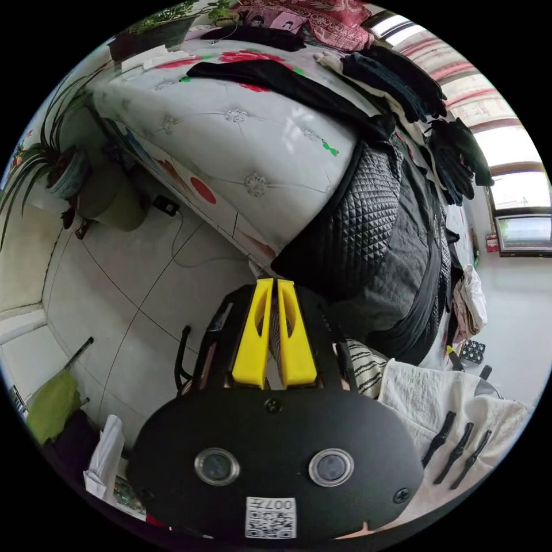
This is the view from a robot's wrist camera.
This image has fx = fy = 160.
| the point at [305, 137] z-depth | 265 mm |
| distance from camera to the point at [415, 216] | 357 mm |
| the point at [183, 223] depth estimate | 1243 mm |
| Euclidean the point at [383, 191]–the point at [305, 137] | 223 mm |
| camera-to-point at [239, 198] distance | 324 mm |
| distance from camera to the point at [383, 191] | 309 mm |
